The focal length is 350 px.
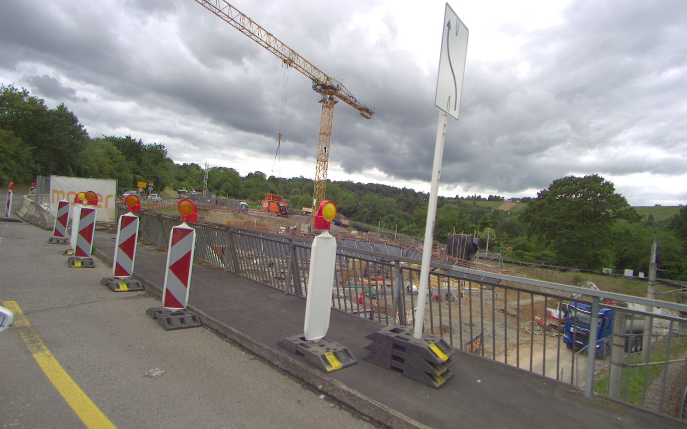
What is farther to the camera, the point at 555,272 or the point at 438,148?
the point at 555,272

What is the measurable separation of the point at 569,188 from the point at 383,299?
193ft

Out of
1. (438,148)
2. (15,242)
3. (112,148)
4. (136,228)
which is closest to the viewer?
(438,148)

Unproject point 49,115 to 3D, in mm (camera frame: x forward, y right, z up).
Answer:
(44701, -37436, 13207)

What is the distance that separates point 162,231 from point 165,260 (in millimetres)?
3009

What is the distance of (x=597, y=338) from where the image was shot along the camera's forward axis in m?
25.6

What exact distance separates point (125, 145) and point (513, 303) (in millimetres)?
82796

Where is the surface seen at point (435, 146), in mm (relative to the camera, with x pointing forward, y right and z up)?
(3247, 836, 685)

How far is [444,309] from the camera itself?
3448cm

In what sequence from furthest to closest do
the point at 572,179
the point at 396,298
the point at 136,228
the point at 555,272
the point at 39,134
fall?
the point at 572,179 > the point at 555,272 > the point at 39,134 > the point at 396,298 > the point at 136,228

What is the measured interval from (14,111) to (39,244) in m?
51.9

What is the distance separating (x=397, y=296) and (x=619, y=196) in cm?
5951

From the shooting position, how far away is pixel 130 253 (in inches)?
241

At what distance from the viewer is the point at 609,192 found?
75.0m

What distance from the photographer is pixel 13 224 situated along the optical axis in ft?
44.5

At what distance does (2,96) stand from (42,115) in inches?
164

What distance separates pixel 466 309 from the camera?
35.8 m

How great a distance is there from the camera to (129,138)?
77.3m

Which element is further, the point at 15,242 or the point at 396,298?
the point at 396,298

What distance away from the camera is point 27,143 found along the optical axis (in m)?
43.2

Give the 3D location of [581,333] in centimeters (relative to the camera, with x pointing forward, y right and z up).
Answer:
(2634, 1761, -785)

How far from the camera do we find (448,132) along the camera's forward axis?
3.40 meters

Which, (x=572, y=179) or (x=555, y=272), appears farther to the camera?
(x=572, y=179)
